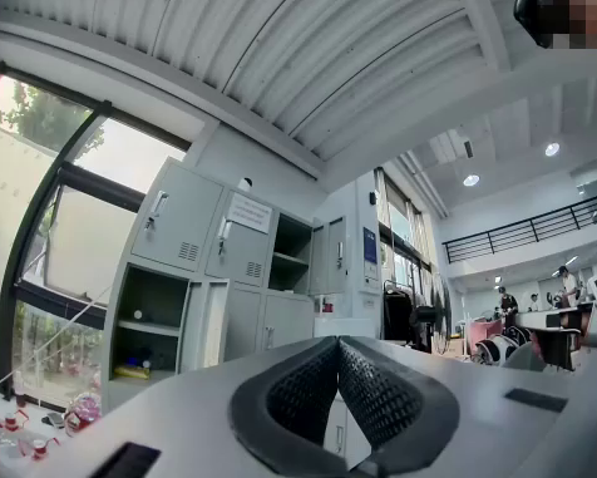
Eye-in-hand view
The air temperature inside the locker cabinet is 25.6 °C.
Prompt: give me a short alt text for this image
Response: Wrist camera view of grey lockers

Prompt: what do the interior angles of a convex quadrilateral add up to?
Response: They add up to 360 degrees.

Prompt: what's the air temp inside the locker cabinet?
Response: 25.6 °C

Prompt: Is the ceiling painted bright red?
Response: No, the ceiling is white or light grey.

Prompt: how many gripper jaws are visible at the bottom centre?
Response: There are two gripper jaws.

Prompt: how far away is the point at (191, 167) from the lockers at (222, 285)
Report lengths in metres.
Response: The distance from the lockers at (222, 285) to the point at (191, 167) is 0.58 m.

